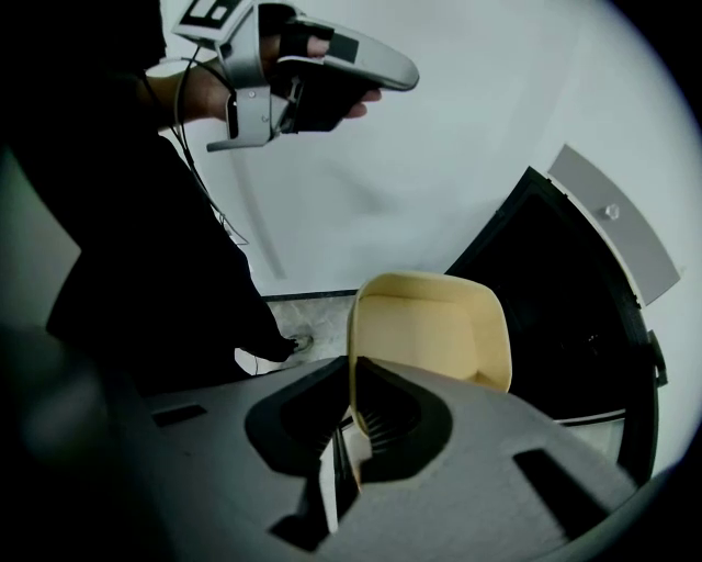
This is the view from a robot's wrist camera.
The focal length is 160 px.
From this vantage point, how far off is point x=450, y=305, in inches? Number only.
6.4
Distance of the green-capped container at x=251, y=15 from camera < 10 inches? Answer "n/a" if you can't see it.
n/a
